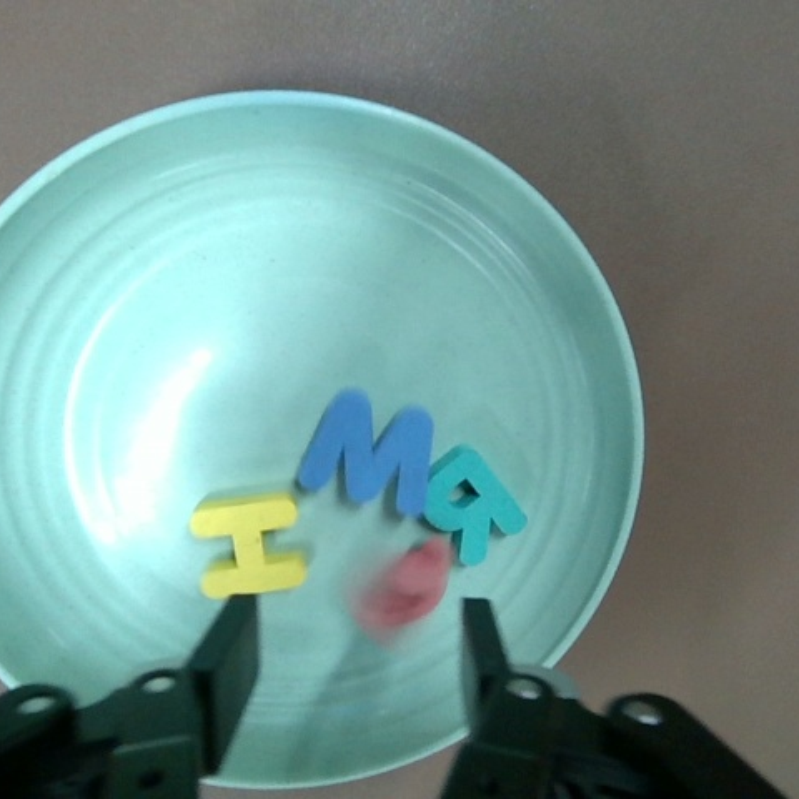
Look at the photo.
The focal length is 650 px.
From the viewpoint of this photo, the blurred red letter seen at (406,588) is 20.9 cm away.
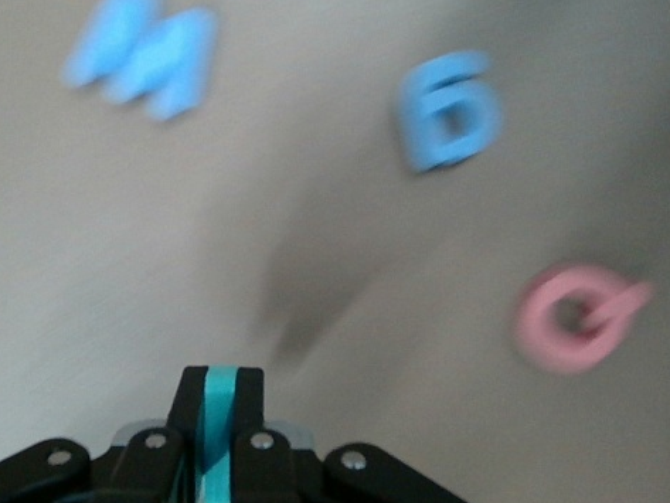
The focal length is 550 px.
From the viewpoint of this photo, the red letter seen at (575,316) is 17.8 cm away.
